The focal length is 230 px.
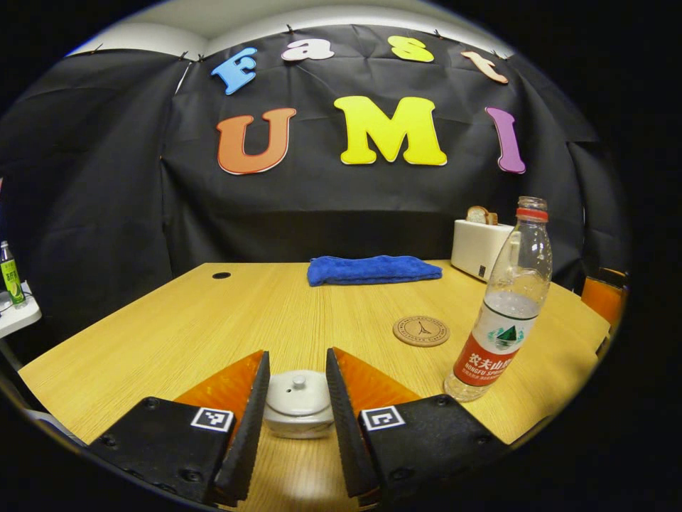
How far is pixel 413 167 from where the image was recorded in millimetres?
618

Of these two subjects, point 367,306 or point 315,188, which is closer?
point 367,306

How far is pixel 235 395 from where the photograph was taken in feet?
0.247

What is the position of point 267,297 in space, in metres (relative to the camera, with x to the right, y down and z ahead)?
(-0.146, 0.096, 0.427)

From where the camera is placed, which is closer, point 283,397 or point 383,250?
point 283,397

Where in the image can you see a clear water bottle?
(505, 306)

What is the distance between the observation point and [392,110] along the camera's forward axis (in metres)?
0.581

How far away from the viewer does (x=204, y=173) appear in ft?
2.160

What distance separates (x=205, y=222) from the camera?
70.7 cm

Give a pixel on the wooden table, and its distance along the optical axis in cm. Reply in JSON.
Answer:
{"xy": [246, 313], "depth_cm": 35.1}

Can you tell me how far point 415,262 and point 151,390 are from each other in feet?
2.104

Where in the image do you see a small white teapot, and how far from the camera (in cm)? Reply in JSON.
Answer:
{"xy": [298, 409], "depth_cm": 9.4}

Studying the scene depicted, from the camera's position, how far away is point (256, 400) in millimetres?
77

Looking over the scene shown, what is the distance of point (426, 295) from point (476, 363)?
1.010ft

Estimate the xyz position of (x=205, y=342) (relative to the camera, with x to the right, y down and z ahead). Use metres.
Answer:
(-0.181, 0.137, 0.247)

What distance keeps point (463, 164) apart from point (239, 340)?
0.785m

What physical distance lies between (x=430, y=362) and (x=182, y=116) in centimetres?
120.4

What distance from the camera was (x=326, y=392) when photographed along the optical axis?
110 millimetres

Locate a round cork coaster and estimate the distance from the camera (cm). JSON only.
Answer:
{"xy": [421, 331], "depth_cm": 30.0}

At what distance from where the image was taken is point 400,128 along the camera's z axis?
0.593 meters

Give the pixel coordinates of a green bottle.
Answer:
(12, 274)

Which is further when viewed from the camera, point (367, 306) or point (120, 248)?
point (120, 248)

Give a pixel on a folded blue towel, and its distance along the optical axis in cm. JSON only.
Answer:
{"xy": [372, 269], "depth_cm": 54.1}
